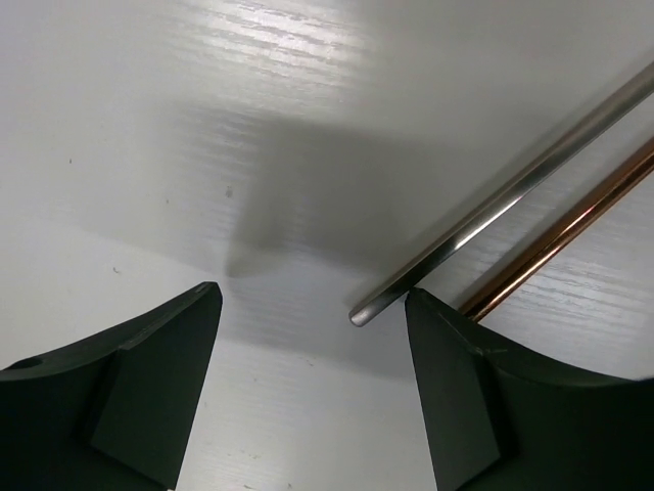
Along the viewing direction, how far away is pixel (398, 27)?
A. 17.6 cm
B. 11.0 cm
B
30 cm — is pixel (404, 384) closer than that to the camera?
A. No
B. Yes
B
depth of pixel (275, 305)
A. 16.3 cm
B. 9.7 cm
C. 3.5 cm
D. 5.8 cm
A
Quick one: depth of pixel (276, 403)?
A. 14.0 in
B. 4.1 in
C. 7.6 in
C
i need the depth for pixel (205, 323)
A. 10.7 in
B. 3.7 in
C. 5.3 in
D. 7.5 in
C
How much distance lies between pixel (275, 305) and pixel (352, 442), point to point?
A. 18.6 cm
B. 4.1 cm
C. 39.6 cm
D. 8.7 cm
D
